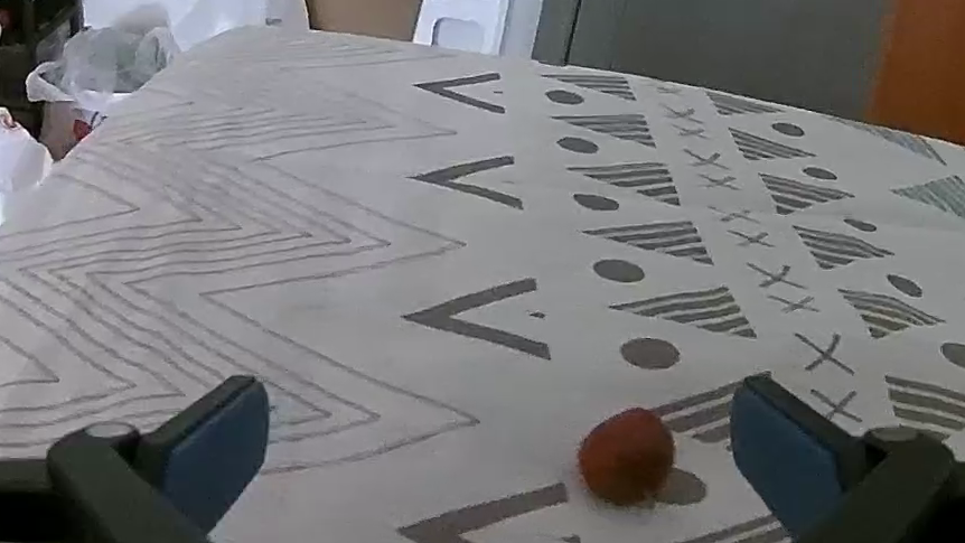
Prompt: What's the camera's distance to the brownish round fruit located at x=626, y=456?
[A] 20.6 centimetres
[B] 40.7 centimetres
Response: A

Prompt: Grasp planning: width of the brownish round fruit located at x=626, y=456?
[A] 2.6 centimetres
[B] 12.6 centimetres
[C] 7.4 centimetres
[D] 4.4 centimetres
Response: A

